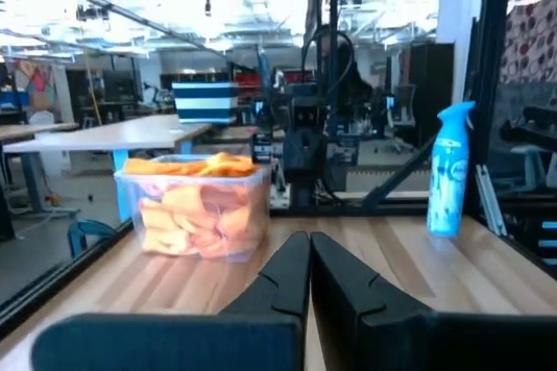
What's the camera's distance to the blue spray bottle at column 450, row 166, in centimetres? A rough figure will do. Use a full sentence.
The camera sees the blue spray bottle at column 450, row 166 at a depth of 60 cm.

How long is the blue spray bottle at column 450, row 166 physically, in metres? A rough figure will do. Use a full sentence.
Measured end to end, the blue spray bottle at column 450, row 166 is approximately 0.24 m.

